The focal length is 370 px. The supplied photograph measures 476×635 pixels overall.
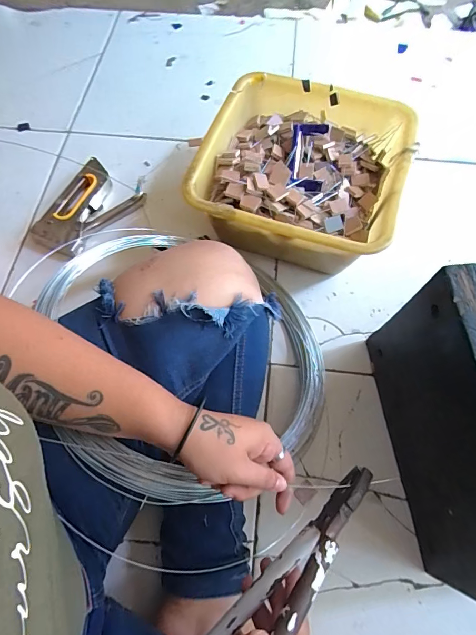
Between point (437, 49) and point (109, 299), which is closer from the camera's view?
point (109, 299)

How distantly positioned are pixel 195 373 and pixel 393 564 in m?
0.320

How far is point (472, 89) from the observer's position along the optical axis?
2.512 feet

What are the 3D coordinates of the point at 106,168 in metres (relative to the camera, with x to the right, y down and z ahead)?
(-0.231, -0.262, 0.652)

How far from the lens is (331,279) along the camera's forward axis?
22.15 inches

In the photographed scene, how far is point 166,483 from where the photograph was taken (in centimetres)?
33.3

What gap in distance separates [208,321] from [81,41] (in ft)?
2.620

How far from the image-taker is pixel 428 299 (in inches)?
14.40

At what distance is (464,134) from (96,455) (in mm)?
841

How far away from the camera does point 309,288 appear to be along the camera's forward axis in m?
0.560

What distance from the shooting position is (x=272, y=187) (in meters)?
0.495

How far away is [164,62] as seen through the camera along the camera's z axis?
77.6 centimetres

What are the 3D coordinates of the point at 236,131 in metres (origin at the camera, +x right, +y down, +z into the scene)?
(-0.002, -0.284, 0.568)

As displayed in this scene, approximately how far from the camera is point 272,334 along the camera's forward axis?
0.535m

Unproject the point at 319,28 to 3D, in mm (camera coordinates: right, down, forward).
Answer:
(213, -756, 974)

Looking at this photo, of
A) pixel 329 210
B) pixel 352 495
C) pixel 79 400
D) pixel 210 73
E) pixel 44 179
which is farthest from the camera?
pixel 210 73

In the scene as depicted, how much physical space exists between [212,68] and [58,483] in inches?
30.95

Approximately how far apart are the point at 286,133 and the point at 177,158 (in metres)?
0.212

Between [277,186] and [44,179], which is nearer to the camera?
[277,186]

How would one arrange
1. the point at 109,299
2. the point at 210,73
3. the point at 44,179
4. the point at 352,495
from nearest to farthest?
the point at 352,495 → the point at 109,299 → the point at 44,179 → the point at 210,73

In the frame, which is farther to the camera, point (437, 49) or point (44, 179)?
point (437, 49)

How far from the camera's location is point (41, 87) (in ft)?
2.494

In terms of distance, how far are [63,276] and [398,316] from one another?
381 millimetres
